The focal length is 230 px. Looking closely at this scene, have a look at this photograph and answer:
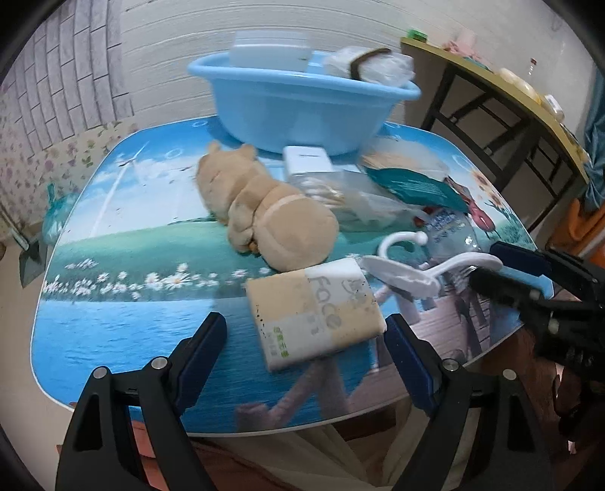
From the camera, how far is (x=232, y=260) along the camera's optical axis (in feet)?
0.47

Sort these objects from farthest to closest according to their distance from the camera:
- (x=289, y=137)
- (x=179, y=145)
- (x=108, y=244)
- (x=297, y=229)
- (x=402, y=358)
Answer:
(x=179, y=145) → (x=289, y=137) → (x=108, y=244) → (x=297, y=229) → (x=402, y=358)

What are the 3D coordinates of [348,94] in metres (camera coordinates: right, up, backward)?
(0.032, 0.117, -0.140)

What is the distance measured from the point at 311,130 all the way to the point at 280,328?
16.1cm

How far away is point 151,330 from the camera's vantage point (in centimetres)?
11.0

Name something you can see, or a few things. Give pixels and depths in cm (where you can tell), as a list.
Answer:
- white hanger (409, 268)
- tan plush toy (265, 210): 11.7 cm
- beige tissue pack (314, 314): 10.5 cm
- light blue basin (299, 102): 15.1 cm
- yellow-topped side table (511, 97)
- white box (305, 158): 17.7 cm

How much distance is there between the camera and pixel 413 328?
131mm

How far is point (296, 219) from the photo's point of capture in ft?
0.38

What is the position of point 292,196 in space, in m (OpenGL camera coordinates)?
(-0.006, 0.030, -0.120)

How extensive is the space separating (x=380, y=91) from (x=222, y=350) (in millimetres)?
197

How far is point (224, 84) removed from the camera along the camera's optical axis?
145 millimetres

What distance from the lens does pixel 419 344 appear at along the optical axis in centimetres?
8.2

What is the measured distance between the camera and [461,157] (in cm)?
32.0

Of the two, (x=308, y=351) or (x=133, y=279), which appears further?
(x=133, y=279)

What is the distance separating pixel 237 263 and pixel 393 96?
0.17m

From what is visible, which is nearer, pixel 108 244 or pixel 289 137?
pixel 108 244

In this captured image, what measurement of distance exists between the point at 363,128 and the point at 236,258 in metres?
0.16

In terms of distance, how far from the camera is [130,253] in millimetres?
137
